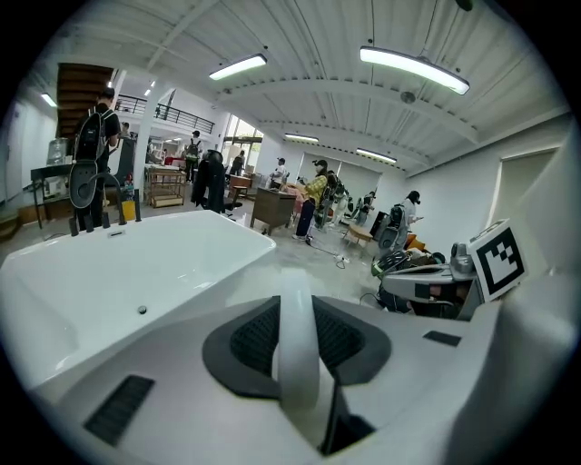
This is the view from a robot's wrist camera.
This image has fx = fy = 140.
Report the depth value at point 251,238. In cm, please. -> 85.9 cm
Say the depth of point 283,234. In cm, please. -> 251.6 cm
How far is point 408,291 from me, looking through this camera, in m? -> 0.136 m
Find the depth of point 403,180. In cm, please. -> 391.9 cm
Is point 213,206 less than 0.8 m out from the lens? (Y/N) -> N
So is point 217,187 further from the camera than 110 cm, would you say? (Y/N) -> Y
